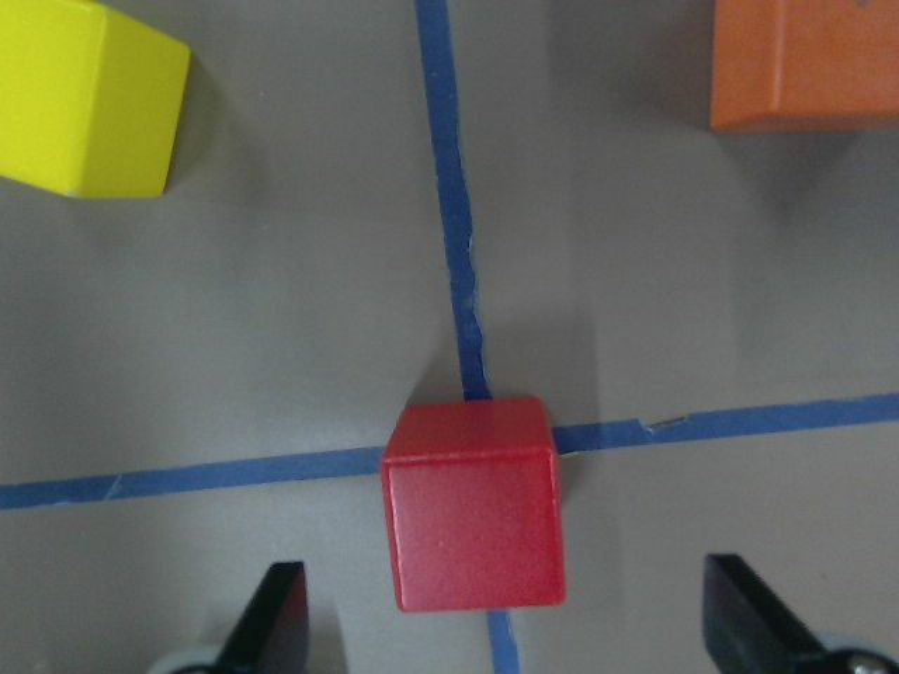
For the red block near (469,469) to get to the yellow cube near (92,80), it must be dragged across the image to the left.
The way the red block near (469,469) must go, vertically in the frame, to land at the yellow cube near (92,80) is up.
